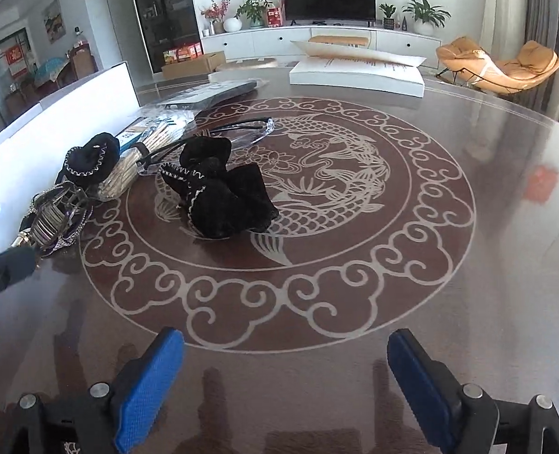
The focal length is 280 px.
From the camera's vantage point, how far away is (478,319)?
126mm

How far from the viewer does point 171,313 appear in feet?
0.496

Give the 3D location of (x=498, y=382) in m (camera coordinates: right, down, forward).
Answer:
(0.114, 0.077, 0.098)

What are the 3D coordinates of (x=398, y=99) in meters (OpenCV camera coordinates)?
(0.167, -0.185, 0.352)

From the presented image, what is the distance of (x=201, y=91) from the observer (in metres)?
0.343

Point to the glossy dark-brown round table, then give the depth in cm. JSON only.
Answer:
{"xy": [509, 222], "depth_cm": 17.3}

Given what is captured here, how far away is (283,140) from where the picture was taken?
0.906ft

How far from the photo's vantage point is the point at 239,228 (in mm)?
171

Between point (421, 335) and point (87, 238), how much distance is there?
261 millimetres

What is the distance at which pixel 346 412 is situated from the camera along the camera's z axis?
4.14 inches

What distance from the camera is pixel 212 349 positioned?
13.4 cm

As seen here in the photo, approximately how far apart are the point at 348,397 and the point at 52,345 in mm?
191

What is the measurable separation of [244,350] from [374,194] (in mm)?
144

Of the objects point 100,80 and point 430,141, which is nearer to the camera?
point 430,141

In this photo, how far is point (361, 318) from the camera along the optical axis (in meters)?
0.138

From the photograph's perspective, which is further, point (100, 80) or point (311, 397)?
point (100, 80)

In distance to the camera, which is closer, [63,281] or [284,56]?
[63,281]

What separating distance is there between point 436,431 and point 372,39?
2.851 m
